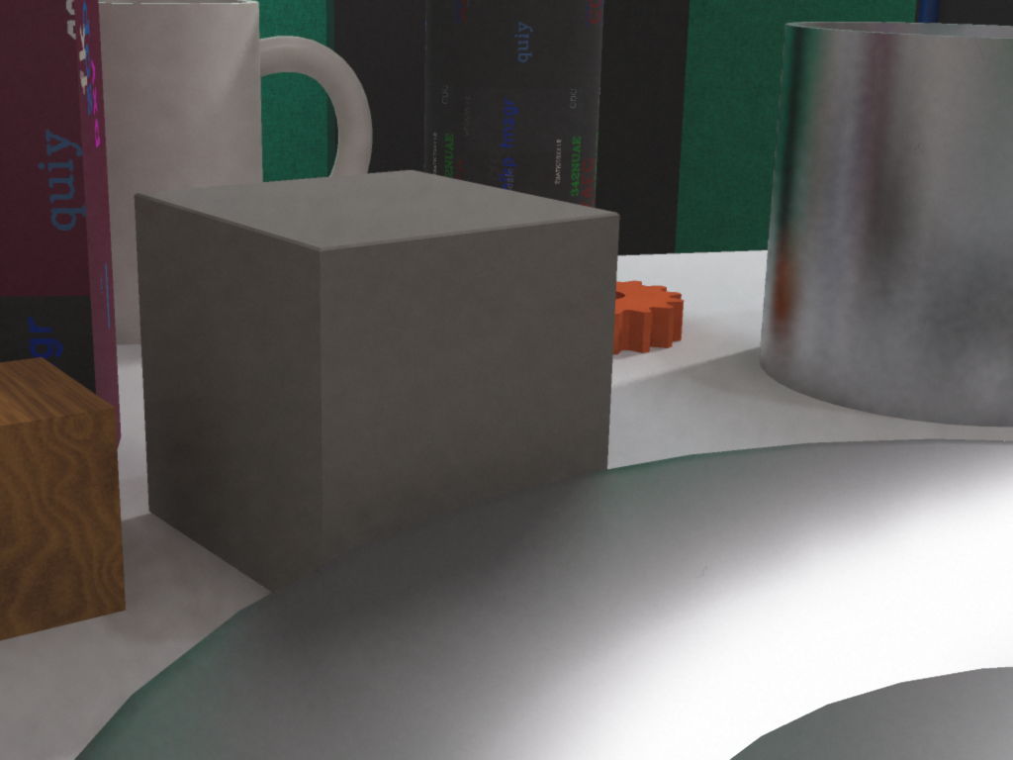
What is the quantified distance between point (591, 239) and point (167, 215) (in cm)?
6.9

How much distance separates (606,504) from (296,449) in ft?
0.159

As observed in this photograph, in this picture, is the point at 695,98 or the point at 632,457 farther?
the point at 695,98

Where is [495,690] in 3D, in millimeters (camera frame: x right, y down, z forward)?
(-1, 38, 175)

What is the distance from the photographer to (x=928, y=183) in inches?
12.18

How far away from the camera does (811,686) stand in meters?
0.191

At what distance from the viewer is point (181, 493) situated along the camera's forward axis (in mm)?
246

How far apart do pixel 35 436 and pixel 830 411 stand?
189mm

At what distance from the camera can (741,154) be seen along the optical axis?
9.807 feet

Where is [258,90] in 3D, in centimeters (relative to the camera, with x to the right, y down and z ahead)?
(-6.7, -7.8, 38.6)

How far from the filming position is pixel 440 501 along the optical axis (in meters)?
0.224

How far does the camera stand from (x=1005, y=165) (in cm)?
30.4

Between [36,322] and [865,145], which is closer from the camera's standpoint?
[36,322]

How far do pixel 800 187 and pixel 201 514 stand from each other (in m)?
0.167

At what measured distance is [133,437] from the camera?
298 mm

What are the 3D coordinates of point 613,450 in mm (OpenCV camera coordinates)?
(22, 15, 298)

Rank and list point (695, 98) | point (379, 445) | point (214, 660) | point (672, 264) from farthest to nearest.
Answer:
point (695, 98)
point (672, 264)
point (379, 445)
point (214, 660)

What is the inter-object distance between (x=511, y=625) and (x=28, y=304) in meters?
0.112

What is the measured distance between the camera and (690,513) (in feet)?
0.730

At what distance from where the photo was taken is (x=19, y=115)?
0.238m

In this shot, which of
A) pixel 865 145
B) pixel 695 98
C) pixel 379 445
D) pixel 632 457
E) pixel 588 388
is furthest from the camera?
pixel 695 98

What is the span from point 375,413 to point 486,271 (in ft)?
0.092

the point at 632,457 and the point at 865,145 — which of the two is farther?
the point at 865,145
